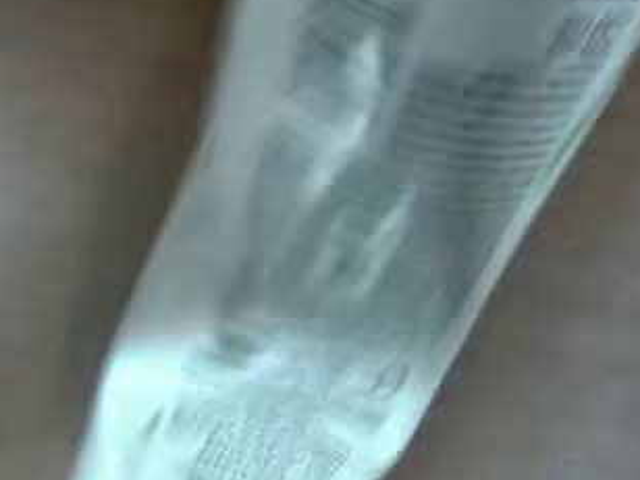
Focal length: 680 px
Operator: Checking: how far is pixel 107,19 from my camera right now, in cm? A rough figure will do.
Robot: 12
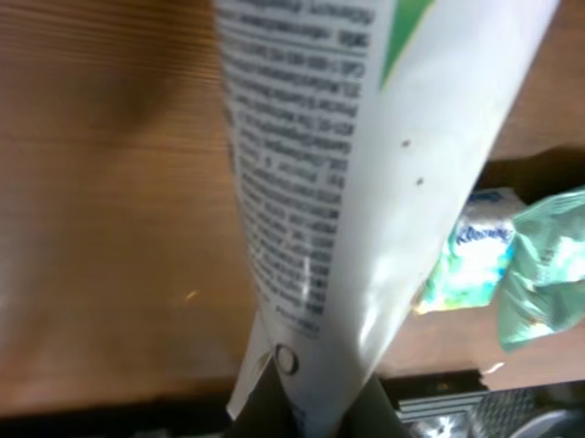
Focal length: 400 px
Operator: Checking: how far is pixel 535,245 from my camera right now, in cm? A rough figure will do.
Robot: 20
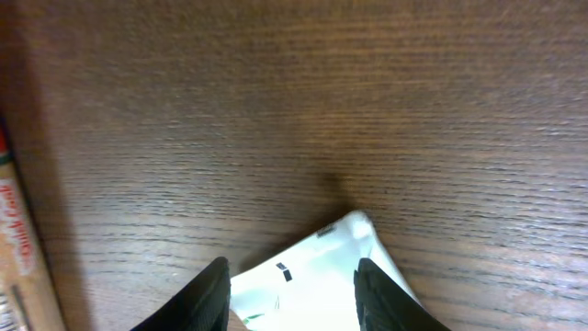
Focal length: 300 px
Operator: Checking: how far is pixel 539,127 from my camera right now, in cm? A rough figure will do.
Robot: 9
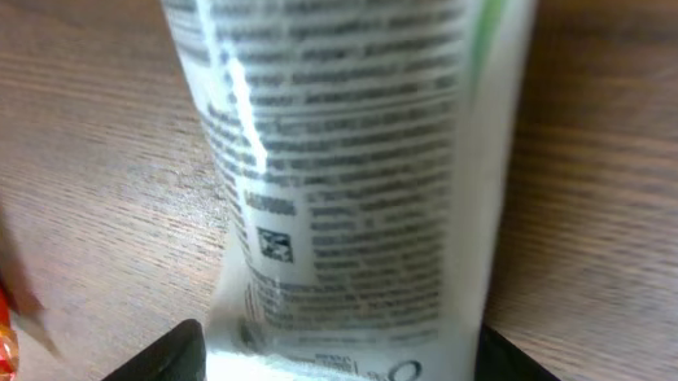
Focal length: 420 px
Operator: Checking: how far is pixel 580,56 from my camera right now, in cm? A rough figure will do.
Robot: 7
